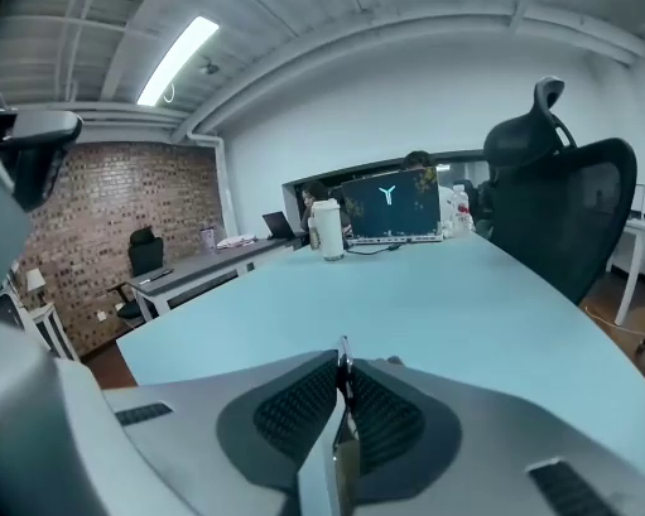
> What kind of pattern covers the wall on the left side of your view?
Brown brickwork
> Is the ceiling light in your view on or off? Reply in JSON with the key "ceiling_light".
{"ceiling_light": "on"}
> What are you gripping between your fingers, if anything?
Nothing that can be clearly seen
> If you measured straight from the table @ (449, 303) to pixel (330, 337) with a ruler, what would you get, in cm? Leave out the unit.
19.1
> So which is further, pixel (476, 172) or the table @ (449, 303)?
pixel (476, 172)
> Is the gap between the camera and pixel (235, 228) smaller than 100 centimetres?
No
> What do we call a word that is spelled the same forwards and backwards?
A word that reads the same in both directions is called a palindrome.
